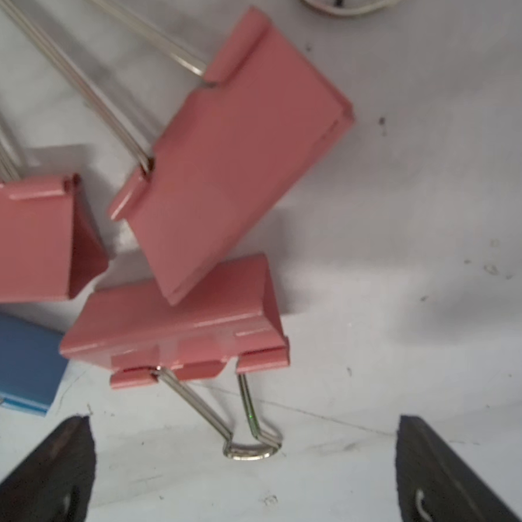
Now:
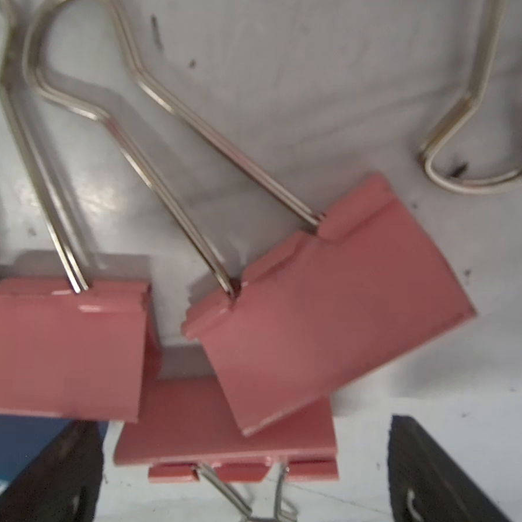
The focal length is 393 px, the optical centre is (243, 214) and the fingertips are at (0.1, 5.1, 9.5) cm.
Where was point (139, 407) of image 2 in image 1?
[69, 285]
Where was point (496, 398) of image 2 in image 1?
[451, 274]
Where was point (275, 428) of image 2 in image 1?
[201, 294]
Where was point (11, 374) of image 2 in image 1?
out of view
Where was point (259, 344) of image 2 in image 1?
[175, 211]
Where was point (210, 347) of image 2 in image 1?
[135, 227]
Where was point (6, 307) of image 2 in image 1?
out of view
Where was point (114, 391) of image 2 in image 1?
[47, 273]
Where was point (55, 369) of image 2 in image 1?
out of view
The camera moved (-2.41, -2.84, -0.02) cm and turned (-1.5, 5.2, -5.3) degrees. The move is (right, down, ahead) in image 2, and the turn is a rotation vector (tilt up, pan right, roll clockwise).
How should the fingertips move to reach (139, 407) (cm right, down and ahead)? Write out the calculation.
In image 1: (69, 285)
Lens distortion: small
Without the rotation = (69, 285) rotated by (1.5, -5.2, 5.3) degrees = (20, 259)
Shift in y = 259 - 407 = -148 px
Pixels from centre = 259 - 214 = 45 px
Depth = (focal length × move down - pixels from centre × move ahead) / shift = (393 × (-2.84) - 45 × (-0.02)) / (-148) = (-1116.12 - (-0.9)) / (-148) = -1115.22 / (-148) = 7.5 cm
Right of the camera ≈ -2.0 cm
Down from the camera ≈ 3.5 cm
From the fingertips = (right, down, depth) - fingertips = (-2.0, 3.5, 7.5) - (0.1, 5.1, 9.5) = (-2.1, -1.6, -2.0) cm
Between the fingers? no
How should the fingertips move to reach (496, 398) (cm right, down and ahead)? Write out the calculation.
In image 1: (451, 274)
Lens distortion: small
Without the rotation = (451, 274) rotated by (1.5, -5.2, 5.3) degrees = (401, 278)
Shift in y = 278 - 398 = -120 px
Pixels from centre = 278 - 214 = 64 px
Depth = (focal length × move down - pixels from centre × move ahead) / shift = (393 × (-2.84) - 64 × (-0.02)) / (-120) = (-1116.12 - (-1.28)) / (-120) = -1114.84 / (-120) = 9.3 cm
Right of the camera ≈ 6.0 cm
Down from the camera ≈ 4.1 cm
From the fingertips = (right, down, depth) - fingertips = (6.0, 4.1, 9.3) - (0.1, 5.1, 9.5) = (5.9, -1.0, -0.2) cm
Between the fingers? no
